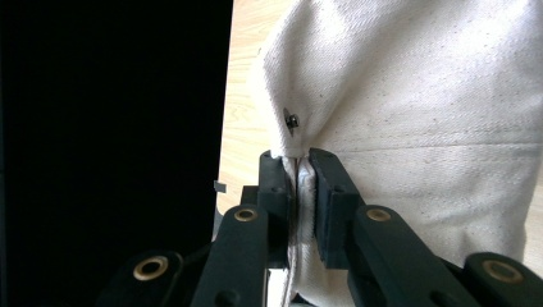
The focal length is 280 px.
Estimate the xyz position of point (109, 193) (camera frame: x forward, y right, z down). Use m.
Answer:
(0.891, -0.520, 0.131)

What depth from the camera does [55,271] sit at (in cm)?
85.1

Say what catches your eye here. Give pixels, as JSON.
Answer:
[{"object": "small metal snap", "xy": [291, 118]}]

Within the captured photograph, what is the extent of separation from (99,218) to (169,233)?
0.811 feet

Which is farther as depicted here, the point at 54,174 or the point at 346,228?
the point at 54,174

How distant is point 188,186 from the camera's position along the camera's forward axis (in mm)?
1045

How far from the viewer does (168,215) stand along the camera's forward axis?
1023mm

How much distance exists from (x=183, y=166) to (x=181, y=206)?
15.4cm

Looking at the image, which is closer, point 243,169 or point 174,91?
point 243,169

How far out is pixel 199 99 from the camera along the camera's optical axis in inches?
39.21

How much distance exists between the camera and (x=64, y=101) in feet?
2.526

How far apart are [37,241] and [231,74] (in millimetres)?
750

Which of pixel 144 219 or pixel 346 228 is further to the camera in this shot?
pixel 144 219

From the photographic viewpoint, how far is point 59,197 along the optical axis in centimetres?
81.5

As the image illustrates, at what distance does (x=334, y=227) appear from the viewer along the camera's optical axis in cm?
8.1

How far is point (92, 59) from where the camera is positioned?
788mm

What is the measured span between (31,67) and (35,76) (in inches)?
0.88

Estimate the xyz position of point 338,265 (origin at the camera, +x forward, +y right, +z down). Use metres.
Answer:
(0.084, 0.020, 0.034)
